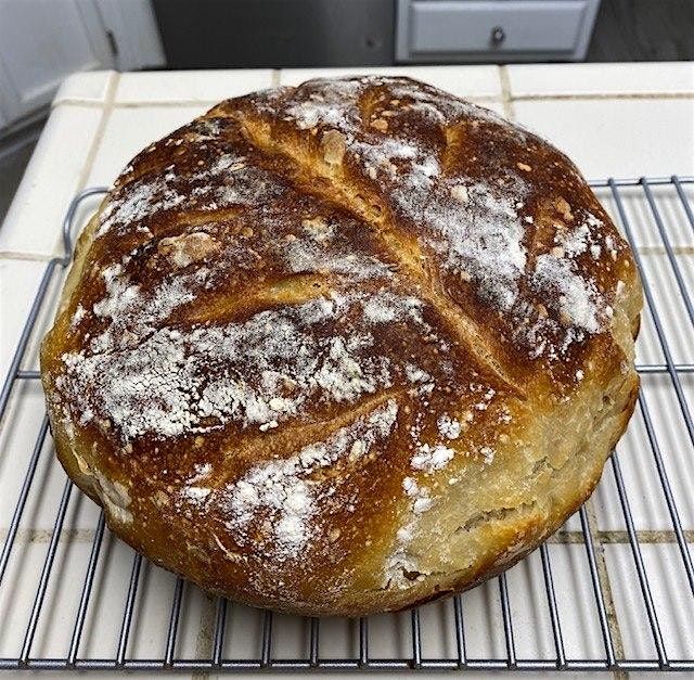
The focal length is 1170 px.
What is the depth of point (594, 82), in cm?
72.1
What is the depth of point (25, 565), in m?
0.54
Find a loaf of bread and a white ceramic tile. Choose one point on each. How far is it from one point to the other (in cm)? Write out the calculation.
Loaf of bread: at (345, 346), depth ≈ 48.5 cm
White ceramic tile: at (425, 74), depth ≈ 74.8 cm
Difference in the image plane ≈ 17.9 cm
Depth difference = 74.8 − 48.5 = 26.3 cm
Total distance = √(difference in the image plane² + depth difference²) = √(17.9² + 26.3²) = 31.8 cm
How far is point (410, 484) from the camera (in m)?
0.47
